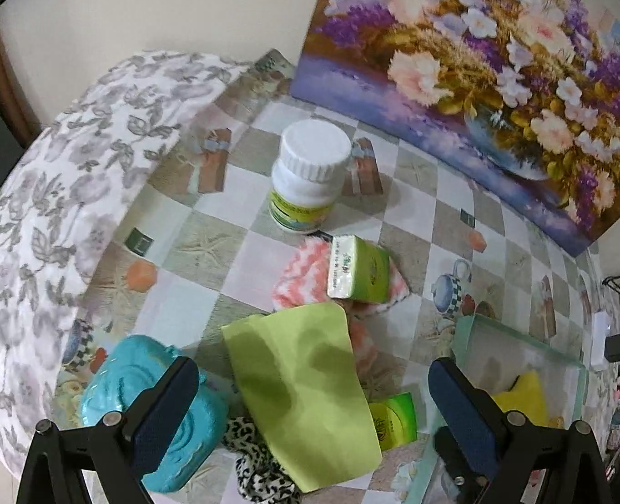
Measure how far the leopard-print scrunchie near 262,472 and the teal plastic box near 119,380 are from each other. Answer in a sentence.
Going straight from the leopard-print scrunchie near 262,472 to the teal plastic box near 119,380 covers 11.2 centimeters.
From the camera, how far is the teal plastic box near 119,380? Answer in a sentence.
The estimated depth of the teal plastic box near 119,380 from the camera is 11.5 centimeters.
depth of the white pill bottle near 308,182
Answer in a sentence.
Seen from the camera, the white pill bottle near 308,182 lies at a depth of 19.7 centimeters.
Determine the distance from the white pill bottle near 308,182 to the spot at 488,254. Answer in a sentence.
Going straight from the white pill bottle near 308,182 to the spot at 488,254 covers 25.9 centimeters.
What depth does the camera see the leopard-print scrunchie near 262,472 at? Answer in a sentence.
The leopard-print scrunchie near 262,472 is at a depth of 14.3 centimeters.
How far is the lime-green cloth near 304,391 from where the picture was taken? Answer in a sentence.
The camera is separated from the lime-green cloth near 304,391 by 17.6 centimeters.
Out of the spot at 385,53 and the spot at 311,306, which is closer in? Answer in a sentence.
Of the two, the spot at 385,53 and the spot at 311,306, the one nearest the camera is the spot at 311,306.
